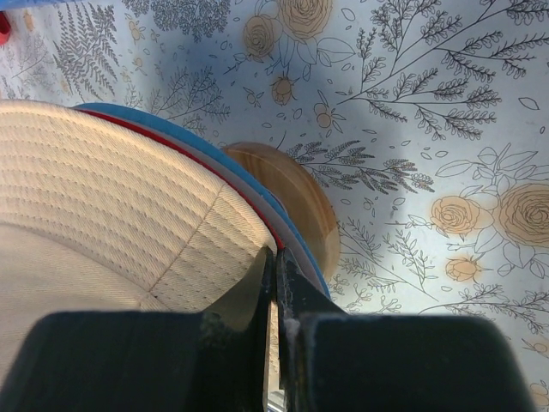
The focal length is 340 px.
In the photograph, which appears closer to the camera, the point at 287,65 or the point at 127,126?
the point at 127,126

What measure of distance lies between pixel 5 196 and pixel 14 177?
0.51 inches

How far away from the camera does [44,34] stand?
1.300 feet

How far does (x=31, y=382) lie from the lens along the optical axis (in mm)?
31

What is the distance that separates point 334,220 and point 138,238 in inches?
5.95

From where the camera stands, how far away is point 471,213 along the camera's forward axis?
0.20 m

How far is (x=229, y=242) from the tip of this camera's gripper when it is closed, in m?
0.02

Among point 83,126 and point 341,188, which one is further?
point 341,188

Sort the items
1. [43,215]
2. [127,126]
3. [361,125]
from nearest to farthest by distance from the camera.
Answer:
[127,126]
[43,215]
[361,125]

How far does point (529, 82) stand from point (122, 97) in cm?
35.5

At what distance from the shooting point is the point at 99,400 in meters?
0.03

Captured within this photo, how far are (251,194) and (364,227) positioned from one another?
0.13 metres

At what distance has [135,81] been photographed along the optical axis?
1.095 feet

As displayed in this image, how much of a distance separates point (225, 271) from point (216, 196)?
0.120 feet

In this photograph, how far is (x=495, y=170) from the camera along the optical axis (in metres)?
0.18

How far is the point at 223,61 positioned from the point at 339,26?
0.328 feet

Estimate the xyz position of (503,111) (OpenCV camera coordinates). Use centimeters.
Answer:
(11.6, -5.1, 17.1)

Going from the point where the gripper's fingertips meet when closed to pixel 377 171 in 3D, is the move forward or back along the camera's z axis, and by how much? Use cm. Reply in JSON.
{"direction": "forward", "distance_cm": 7.6}

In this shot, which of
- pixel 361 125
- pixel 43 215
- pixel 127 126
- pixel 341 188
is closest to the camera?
pixel 127 126

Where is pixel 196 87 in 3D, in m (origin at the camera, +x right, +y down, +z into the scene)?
(-0.069, -0.105, 0.288)

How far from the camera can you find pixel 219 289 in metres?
0.16

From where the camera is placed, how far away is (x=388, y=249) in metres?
0.25

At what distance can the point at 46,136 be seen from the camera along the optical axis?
155mm

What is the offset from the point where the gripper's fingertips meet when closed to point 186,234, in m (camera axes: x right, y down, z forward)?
(-0.041, -0.007, 0.004)

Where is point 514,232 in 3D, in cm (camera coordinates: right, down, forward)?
(13.7, 1.3, 19.2)

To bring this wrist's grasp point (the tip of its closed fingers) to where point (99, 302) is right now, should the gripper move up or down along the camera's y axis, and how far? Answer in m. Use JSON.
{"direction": "down", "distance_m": 0.029}
